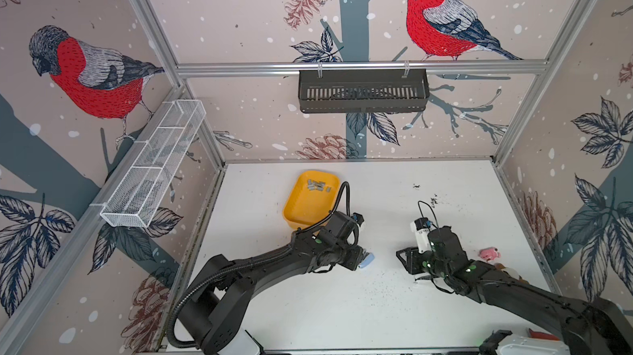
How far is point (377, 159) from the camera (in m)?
1.279
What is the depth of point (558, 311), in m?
0.468
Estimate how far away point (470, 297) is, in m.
0.638
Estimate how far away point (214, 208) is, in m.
1.093
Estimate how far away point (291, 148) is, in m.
1.237
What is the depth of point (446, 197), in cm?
110.8
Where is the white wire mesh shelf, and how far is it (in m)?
(152, 160), 0.801 m
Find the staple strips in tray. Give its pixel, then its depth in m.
(312, 185), 1.147 m
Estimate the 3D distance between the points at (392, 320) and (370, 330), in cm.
7.0
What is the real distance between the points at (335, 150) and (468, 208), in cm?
57.6
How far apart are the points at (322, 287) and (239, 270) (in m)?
0.464
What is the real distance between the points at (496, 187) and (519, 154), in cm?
16.7
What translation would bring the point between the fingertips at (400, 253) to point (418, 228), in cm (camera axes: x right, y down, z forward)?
3.1, -8.9, -8.2
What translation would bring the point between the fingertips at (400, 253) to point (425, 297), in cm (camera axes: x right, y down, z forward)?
7.2, 12.9, -0.4
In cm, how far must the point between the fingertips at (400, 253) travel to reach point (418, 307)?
16.3
